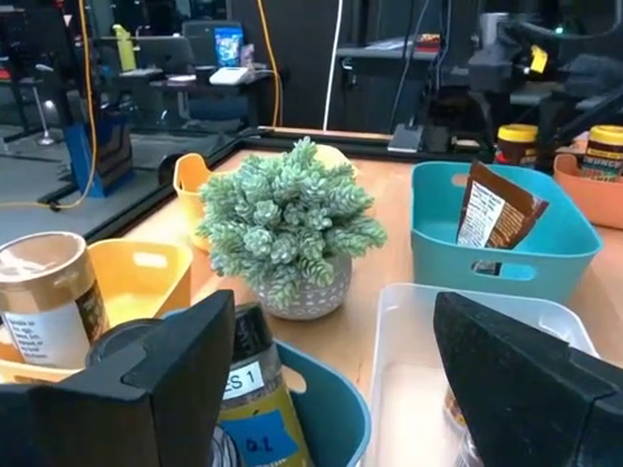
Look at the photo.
the surface at (x=130, y=29) distance to camera: 251.0 cm
camera-to-surface at (x=270, y=392) distance: 20.2 cm
distance camera to the surface at (x=589, y=292): 41.7 cm
distance camera to the surface at (x=375, y=125): 125.1 cm
measured depth of the surface at (x=413, y=361): 33.5 cm
the surface at (x=77, y=132) compared to the surface at (x=488, y=283), nearer: the surface at (x=488, y=283)
